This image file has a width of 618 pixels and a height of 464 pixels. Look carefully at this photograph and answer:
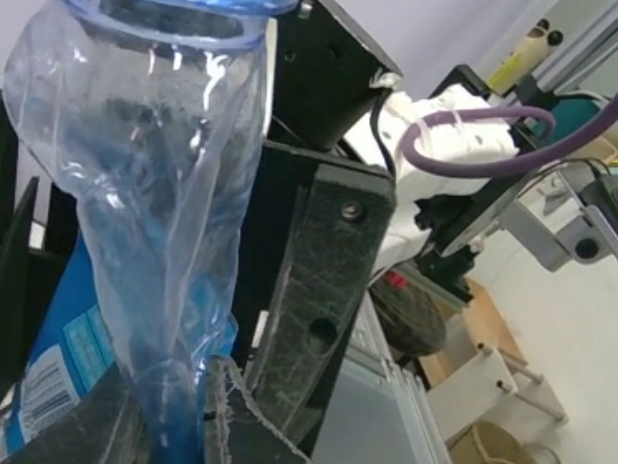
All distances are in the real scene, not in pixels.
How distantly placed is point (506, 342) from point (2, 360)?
2.629 metres

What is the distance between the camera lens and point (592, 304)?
2652 mm

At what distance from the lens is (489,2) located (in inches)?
31.74

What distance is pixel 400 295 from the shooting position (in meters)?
1.633

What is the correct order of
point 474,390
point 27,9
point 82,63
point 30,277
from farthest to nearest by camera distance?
point 474,390, point 27,9, point 30,277, point 82,63

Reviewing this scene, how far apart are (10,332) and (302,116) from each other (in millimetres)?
129

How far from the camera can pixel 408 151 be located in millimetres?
422

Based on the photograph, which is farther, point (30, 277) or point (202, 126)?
point (30, 277)

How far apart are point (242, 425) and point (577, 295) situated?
2785 millimetres

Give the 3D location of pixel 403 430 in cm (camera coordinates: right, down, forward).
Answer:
(12.4, 26.6, 97.2)

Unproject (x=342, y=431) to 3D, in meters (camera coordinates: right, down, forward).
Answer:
(0.038, 0.242, 0.868)

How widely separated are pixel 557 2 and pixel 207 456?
0.836 m

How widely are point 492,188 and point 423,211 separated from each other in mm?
56

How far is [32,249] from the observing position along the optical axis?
20.9 centimetres

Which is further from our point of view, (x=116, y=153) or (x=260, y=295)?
(x=260, y=295)

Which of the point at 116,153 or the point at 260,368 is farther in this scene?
the point at 260,368

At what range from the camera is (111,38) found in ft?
0.363

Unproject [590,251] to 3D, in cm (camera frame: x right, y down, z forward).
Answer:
(30.4, 2.3, 83.6)

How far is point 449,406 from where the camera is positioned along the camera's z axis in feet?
8.166

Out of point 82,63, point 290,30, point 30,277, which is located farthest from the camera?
point 290,30

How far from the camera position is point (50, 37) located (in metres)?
0.113

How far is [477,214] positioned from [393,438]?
0.460 m

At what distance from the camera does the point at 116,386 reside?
11.1 centimetres
